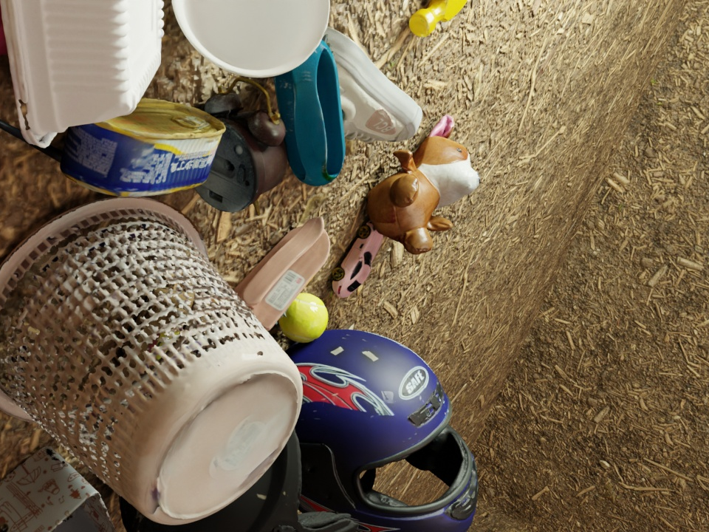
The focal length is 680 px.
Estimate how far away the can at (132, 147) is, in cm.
50.9
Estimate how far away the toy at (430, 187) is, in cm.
95.9
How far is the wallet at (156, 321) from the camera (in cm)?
70.0
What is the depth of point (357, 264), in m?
0.969
